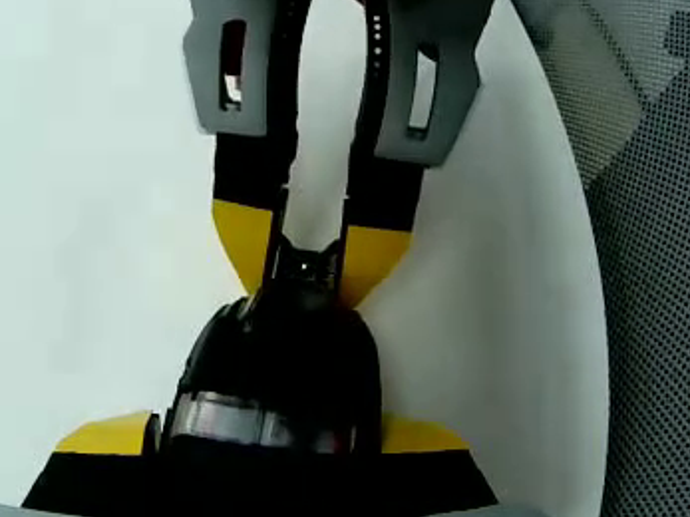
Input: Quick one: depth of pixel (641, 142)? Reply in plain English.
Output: Depth: 19.7 centimetres.
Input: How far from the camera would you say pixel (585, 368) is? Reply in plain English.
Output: Pixel (585, 368) sits about 17.0 centimetres away.
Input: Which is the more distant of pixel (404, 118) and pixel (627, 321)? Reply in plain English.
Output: Looks like pixel (627, 321).
